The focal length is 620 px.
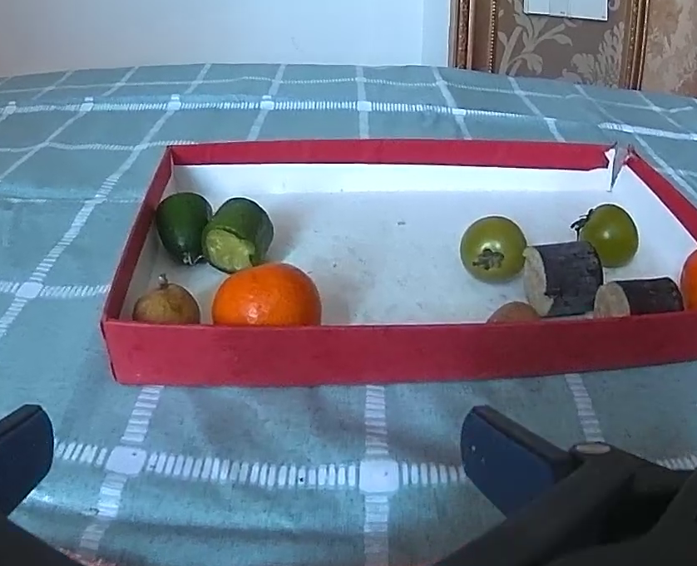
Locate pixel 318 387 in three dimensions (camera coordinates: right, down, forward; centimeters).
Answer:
(-1.2, 4.2, 25.0)

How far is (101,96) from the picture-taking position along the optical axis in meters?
0.575

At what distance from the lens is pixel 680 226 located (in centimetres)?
34.7

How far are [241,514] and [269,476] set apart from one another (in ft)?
0.063

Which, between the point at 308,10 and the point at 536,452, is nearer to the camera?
the point at 536,452

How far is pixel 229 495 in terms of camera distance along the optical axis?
7.91 inches

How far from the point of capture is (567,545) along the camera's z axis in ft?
0.250

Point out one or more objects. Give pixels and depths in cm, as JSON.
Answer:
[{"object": "red tray", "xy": [432, 354], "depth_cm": 24.4}, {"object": "orange", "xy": [267, 296], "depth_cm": 23.5}, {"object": "small brown fruit", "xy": [165, 306], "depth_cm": 24.6}]

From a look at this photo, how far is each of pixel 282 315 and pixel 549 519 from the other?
0.546 ft

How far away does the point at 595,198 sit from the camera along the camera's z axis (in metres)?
0.412

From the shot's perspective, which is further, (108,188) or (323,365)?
(108,188)

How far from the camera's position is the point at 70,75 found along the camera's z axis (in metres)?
0.679

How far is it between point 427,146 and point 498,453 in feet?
0.989

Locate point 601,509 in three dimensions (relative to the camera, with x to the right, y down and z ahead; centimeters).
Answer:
(3.9, 3.4, 8.4)

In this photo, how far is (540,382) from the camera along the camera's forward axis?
0.847ft

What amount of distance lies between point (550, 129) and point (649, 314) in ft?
1.137

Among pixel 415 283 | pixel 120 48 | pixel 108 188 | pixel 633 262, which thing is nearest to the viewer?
pixel 415 283

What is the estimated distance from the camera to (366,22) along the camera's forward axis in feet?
3.060
